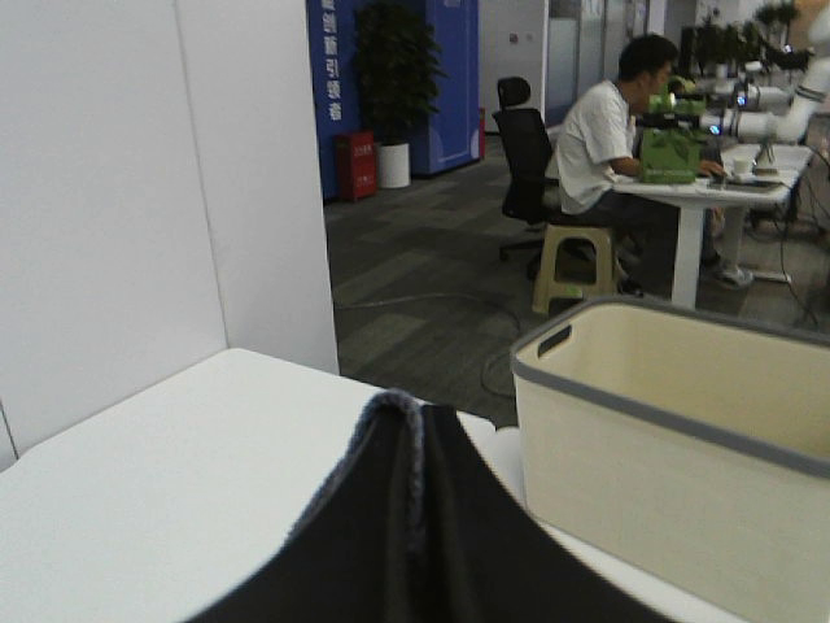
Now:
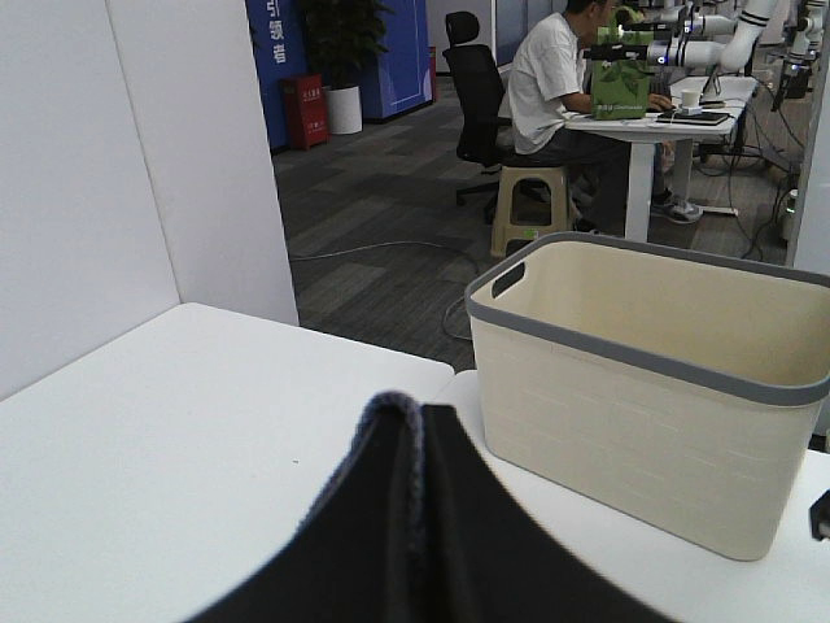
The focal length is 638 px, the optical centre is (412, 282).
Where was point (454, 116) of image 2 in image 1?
[501, 174]
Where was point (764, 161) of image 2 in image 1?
[818, 229]
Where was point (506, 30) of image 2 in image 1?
[556, 95]
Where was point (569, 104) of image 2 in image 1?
[618, 167]
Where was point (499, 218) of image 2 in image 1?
[543, 275]
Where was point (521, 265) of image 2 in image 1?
[569, 327]
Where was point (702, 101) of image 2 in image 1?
[754, 169]
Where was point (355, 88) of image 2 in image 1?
[405, 145]
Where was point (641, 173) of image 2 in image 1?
[690, 237]
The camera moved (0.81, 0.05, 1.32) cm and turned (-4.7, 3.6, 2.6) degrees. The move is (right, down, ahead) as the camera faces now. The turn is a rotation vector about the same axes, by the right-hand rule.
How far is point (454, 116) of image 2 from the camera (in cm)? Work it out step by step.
Match in image 1: (501, 174)
Lens distortion: small
With the camera's turn undone = (501, 174) rotated by (4.7, -3.6, -2.6) degrees = (455, 117)
Disparity in x = 455 - 454 = 1 px, too small to triangulate
Estimated depth ≈ 619.5 cm
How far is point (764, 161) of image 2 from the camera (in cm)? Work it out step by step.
Match in image 1: (818, 229)
Lens distortion: small
With the camera's turn undone = (818, 229) rotated by (4.7, -3.6, -2.6) degrees = (764, 162)
Disparity in y = 162 - 161 = 1 px, too small to triangulate
Estimated depth ≈ 409.8 cm
